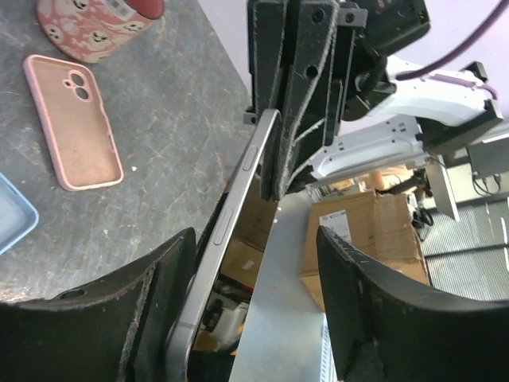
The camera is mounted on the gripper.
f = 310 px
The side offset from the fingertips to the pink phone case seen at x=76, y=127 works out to 0.209 meters to the left.
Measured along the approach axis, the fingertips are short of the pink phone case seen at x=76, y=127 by 0.205 meters.
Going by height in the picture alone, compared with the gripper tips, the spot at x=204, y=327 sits lower.
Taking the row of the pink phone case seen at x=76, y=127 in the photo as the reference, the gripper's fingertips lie below it.
